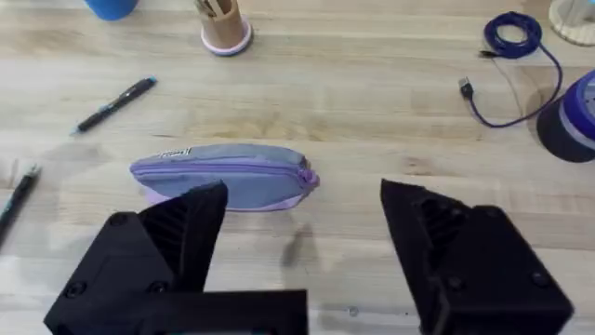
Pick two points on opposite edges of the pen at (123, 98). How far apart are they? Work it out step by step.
Physical size ≈ 14.8 cm
Edges: (71, 134), (154, 78)
Size in pixels = √((154 − 71)² + (134 − 78)²) = 100 px
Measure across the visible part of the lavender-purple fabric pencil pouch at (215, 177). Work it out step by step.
Physical size ≈ 22.3 cm
Edges: (135, 177), (317, 177)
Size in pixels = 317 − 135 = 182 px
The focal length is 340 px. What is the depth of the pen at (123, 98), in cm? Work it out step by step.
Depth = focal length × physical size / size in pixels = 340 × 14.8 / 100 = 50.3 cm
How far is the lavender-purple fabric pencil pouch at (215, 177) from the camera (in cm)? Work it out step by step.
Depth = focal length × physical size / size in pixels = 340 × 22.3 / 182 = 41.7 cm
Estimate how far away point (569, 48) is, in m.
0.528
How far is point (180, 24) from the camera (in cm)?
56.7
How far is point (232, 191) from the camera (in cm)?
40.5
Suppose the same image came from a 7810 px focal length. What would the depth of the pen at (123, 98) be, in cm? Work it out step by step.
Depth = focal length × physical size / size in pixels = 7810 × 14.8 / 100 = 1155.9 cm
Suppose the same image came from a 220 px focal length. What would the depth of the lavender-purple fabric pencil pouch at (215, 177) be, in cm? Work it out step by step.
Depth = focal length × physical size / size in pixels = 220 × 22.3 / 182 = 27.0 cm
